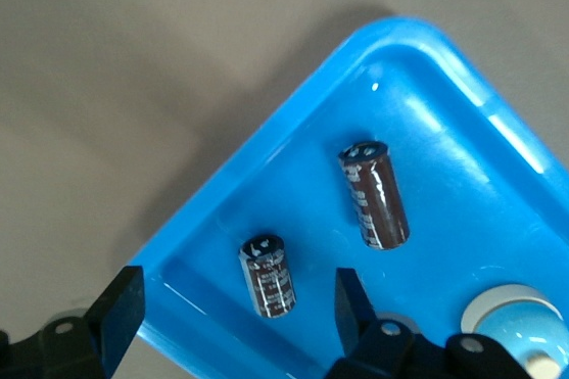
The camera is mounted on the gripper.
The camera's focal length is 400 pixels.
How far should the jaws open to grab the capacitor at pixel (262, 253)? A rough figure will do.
Best guess: 3 cm.
